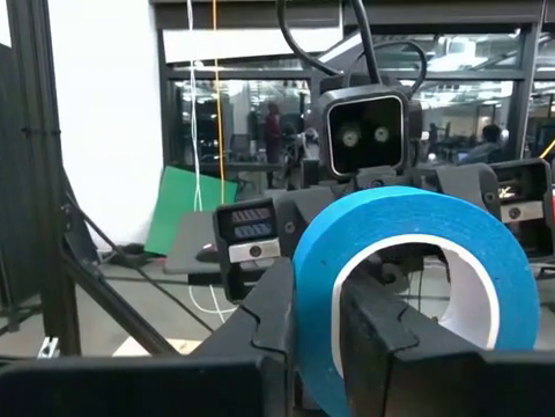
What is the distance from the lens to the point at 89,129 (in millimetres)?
3070

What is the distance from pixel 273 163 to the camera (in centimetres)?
358.8

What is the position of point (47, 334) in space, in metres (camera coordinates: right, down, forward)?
(-0.324, 0.177, 0.527)

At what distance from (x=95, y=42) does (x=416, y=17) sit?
278.9 cm

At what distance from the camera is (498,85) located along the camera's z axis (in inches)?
131.64

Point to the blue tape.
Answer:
(413, 291)

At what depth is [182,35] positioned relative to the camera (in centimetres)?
373.7

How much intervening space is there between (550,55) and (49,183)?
4.141 m

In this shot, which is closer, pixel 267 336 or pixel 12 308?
pixel 267 336

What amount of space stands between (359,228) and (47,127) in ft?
1.624

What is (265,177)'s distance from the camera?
359.7 centimetres

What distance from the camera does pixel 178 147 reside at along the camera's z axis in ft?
12.647

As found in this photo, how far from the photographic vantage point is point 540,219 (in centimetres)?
20.2

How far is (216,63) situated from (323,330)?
3923mm

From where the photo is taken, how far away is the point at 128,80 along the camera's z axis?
345.8cm

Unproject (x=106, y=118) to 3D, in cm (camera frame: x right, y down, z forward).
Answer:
(-147.1, -77.3, 322.9)

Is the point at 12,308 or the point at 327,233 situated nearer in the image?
the point at 327,233

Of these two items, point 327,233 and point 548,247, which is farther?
point 548,247
